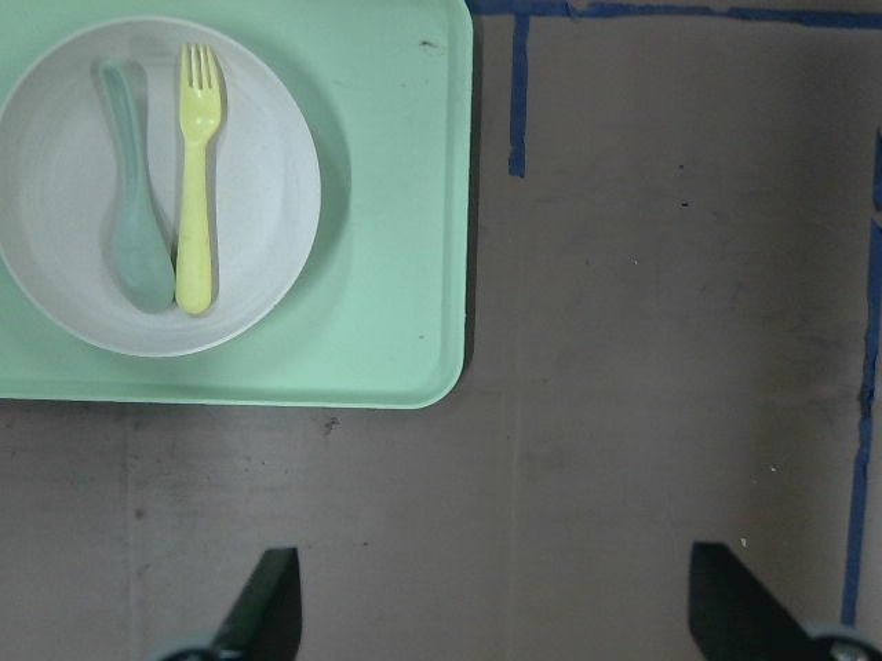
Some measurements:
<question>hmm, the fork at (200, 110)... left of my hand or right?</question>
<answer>left</answer>
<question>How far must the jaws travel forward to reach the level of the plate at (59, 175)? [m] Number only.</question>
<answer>0.249</answer>
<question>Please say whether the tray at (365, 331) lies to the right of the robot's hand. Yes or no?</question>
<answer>No</answer>
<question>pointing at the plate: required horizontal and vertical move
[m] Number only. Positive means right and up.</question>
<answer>(-0.253, +0.130)</answer>
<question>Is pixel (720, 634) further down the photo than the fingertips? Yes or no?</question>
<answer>Yes</answer>
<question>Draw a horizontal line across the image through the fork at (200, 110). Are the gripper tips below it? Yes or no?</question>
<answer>Yes</answer>
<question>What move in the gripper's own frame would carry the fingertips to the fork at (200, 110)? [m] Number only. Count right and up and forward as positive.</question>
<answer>(-0.162, +0.168, +0.244)</answer>
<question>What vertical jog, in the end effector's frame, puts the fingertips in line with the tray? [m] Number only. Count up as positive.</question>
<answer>+0.032</answer>
